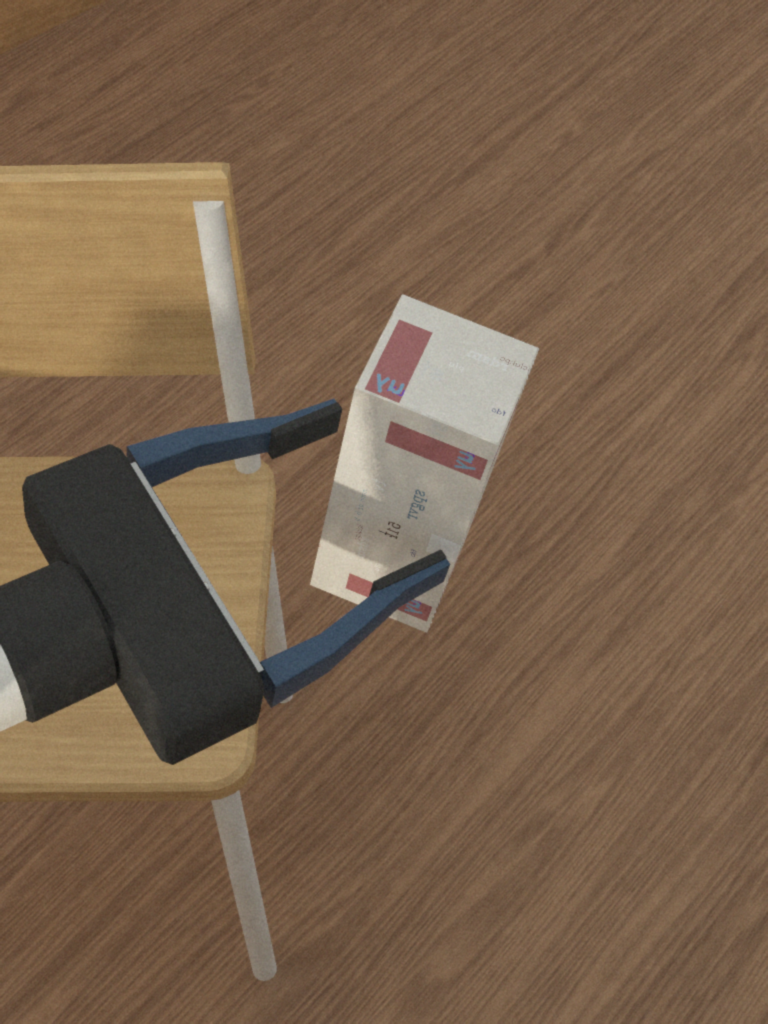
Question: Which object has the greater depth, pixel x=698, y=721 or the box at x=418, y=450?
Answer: Pixel x=698, y=721.

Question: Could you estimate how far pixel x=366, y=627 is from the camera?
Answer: Approximately 0.7 m.

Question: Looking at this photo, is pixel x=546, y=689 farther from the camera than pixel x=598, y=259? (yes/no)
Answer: No.

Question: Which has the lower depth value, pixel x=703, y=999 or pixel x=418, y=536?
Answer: Pixel x=418, y=536.

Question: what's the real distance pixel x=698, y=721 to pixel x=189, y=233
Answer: Approximately 1.0 m.

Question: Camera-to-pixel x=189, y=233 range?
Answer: Approximately 1.4 m.

